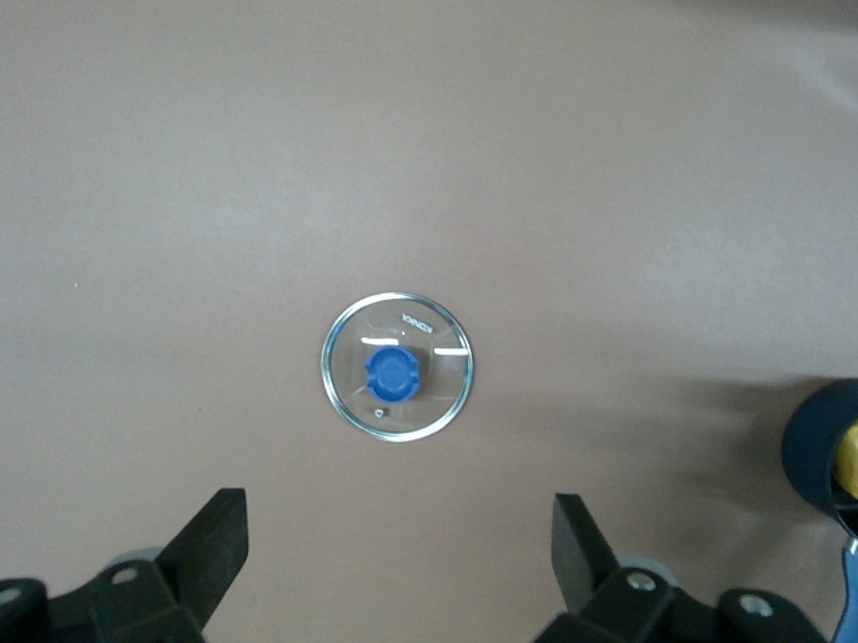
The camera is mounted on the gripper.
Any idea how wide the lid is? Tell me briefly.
Something like 6.9 inches.
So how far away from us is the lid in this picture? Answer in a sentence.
The depth is 23.6 inches.
